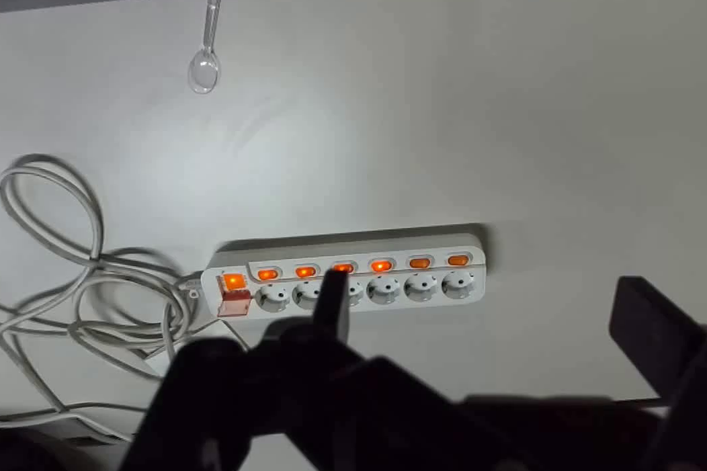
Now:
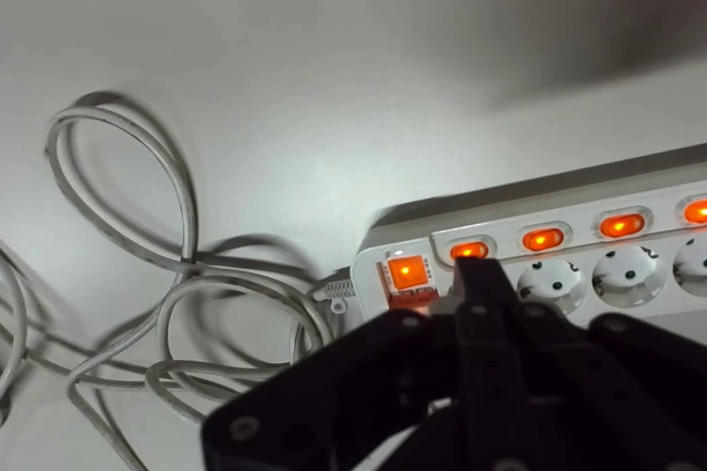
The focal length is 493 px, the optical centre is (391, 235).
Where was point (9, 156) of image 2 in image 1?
out of view
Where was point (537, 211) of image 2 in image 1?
[304, 257]
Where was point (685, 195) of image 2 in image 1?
[372, 258]
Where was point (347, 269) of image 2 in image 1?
[200, 274]
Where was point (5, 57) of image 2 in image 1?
out of view
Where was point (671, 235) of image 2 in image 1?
[365, 275]
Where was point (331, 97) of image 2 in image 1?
[195, 180]
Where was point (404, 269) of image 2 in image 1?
[232, 279]
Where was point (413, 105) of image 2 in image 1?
[243, 191]
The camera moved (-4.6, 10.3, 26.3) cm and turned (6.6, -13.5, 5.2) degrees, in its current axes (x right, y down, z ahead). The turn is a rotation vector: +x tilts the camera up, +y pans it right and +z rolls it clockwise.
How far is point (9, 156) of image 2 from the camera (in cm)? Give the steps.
Same point in image 1: out of view, so can't triangulate
Depth ≈ 35.5 cm
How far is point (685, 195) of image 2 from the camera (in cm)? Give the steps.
Same point in image 1: (372, 258)
Lens distortion: small
Corrected for the turn = (372, 258) rotated by (-6.6, 13.5, -5.2) degrees = (495, 313)
Shift in x = 495 − 685 = -190 px
Pixels from centre = 495 − 391 = 104 px
Depth = (focal length × move right − pixels from centre × move ahead) / shift = (493 × (-4.6) − 104 × 26.3) / (-190) = (-2267.8 − 2735.2) / (-190) = -5003 / (-190) = 26.3 cm
